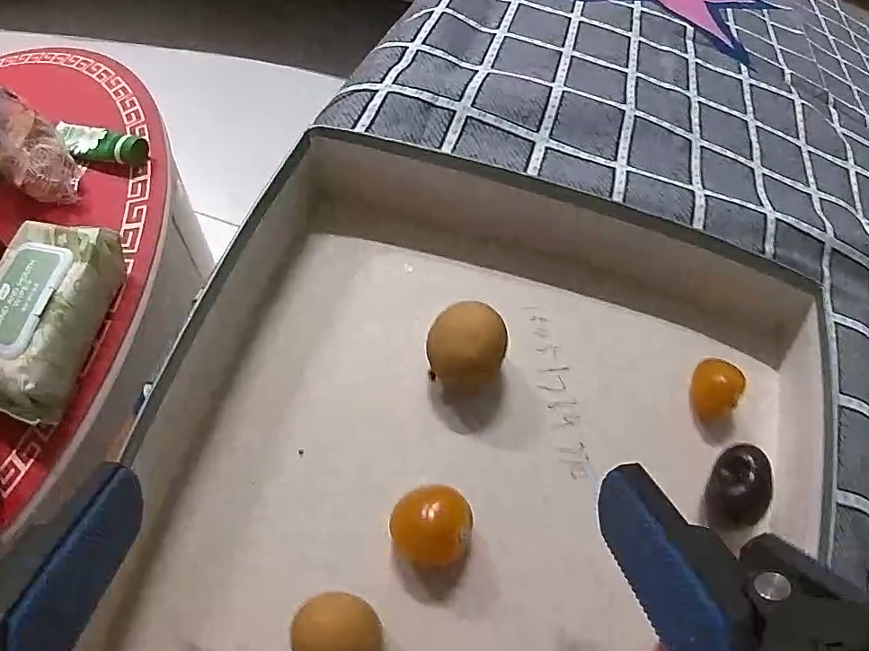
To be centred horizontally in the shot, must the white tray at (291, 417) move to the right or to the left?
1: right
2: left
1

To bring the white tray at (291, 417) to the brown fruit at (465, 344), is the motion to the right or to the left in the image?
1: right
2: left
1

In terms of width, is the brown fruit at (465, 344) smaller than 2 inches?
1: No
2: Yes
2

